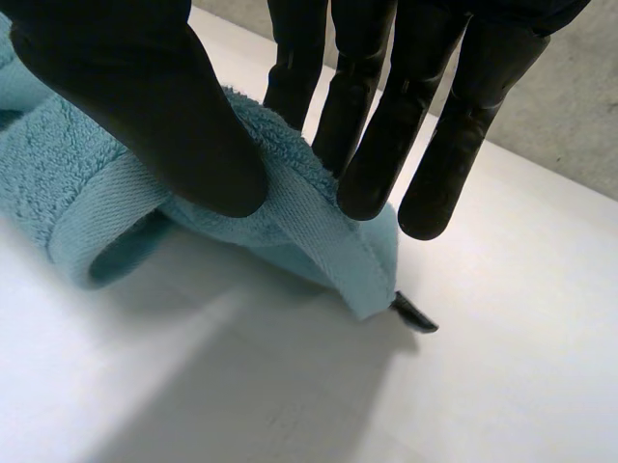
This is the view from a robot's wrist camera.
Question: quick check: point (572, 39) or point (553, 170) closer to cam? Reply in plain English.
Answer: Point (572, 39) is closer.

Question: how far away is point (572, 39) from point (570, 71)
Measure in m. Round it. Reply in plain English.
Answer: Roughly 0.04 metres in a straight line.

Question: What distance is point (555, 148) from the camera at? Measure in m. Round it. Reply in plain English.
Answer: It's 0.55 metres away.

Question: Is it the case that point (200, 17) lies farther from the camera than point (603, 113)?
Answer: Yes.

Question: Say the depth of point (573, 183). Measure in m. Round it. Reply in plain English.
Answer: 0.53 metres from the camera.

